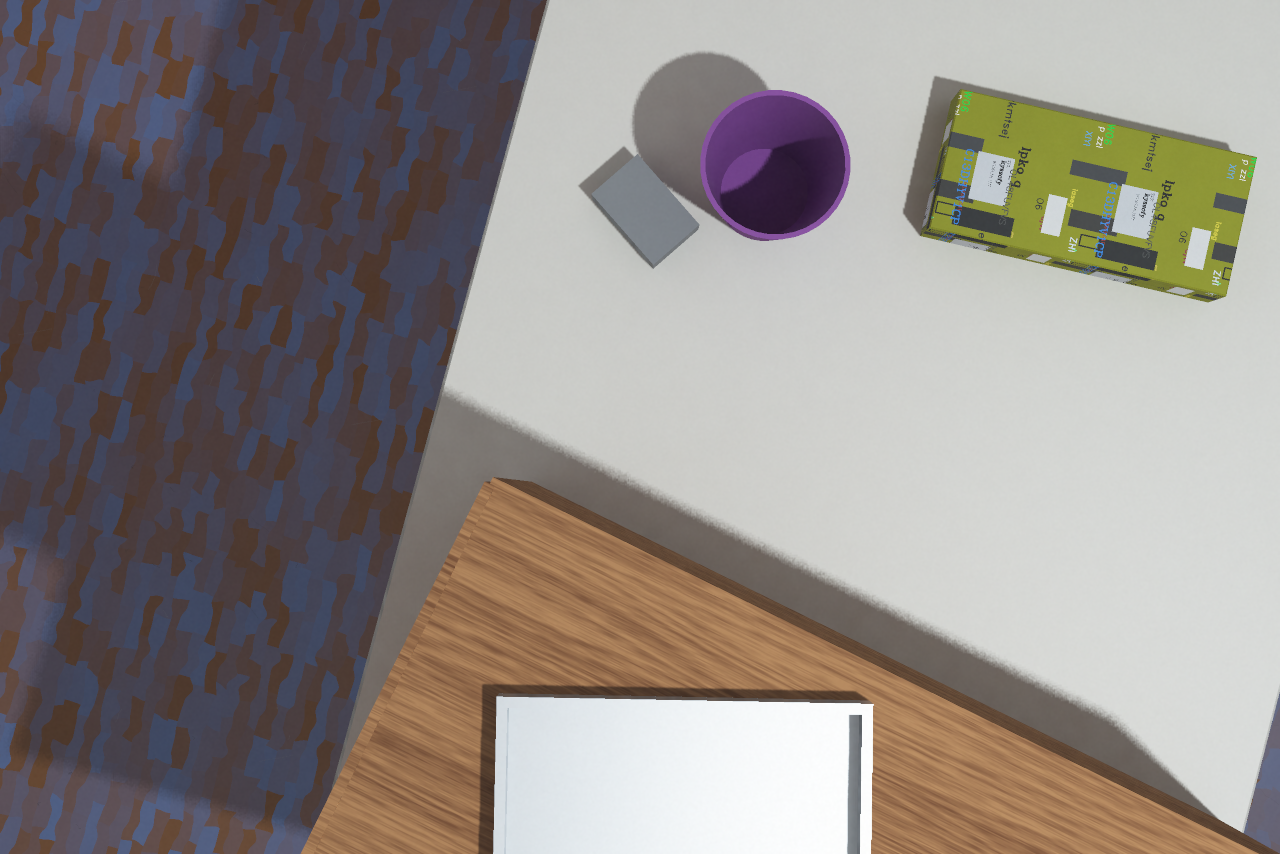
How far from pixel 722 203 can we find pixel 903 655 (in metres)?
0.303

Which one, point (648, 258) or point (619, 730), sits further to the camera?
point (648, 258)

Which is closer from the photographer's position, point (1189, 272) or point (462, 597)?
point (462, 597)

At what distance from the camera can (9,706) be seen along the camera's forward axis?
199.4cm

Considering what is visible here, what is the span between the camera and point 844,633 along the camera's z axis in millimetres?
1177

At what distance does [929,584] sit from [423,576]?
12.38 inches

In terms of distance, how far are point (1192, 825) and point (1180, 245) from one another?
1.351 feet

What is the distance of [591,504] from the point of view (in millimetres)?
1180

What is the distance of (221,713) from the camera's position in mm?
1994

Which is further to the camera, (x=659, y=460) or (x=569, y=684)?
(x=659, y=460)

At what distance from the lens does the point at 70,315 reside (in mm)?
2009

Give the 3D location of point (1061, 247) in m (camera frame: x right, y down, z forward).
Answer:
(0.255, -0.109, 1.147)

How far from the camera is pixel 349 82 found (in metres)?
2.018

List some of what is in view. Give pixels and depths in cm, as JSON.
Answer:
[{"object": "box", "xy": [1088, 196], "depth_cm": 114.8}]

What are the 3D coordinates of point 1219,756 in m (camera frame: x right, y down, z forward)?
(0.359, 0.204, 1.174)

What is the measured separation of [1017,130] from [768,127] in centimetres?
15.2

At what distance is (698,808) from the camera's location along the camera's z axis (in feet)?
2.833

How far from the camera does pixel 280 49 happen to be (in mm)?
2019
